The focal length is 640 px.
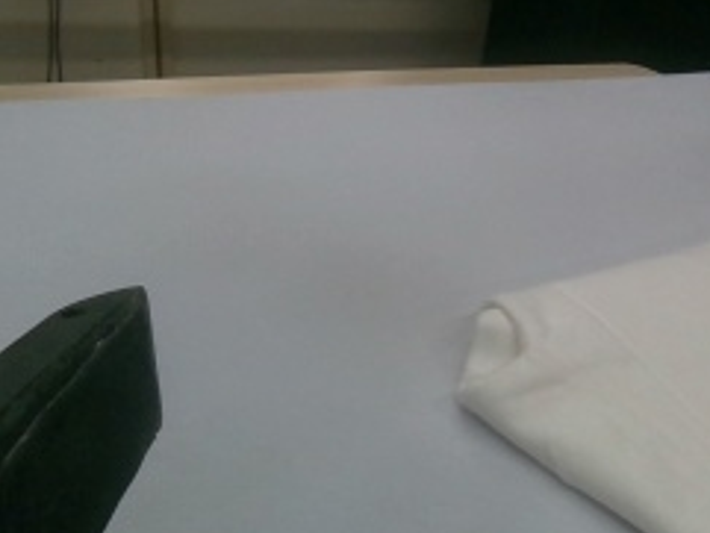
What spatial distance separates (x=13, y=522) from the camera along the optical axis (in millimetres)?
62

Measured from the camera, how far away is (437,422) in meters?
0.210

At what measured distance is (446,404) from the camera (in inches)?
8.58

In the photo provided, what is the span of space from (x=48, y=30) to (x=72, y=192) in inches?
47.11

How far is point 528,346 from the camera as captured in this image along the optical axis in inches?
8.61

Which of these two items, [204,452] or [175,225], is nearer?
[204,452]

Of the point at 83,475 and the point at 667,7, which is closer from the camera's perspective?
the point at 83,475

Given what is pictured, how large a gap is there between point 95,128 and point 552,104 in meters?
0.340

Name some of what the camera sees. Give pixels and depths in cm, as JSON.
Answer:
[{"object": "cloth", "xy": [705, 390], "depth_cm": 22.8}]

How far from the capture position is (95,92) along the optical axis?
0.481 meters

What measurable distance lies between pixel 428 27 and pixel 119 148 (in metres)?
1.581

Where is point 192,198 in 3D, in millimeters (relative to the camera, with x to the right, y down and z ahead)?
(-79, -33, 318)

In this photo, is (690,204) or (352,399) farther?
(690,204)

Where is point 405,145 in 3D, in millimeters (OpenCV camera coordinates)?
(32, -75, 399)

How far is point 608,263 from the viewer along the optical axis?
0.306m

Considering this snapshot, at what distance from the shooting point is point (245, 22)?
1.535 meters

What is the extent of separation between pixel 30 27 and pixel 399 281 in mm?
1305

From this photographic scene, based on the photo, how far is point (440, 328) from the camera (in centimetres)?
25.2
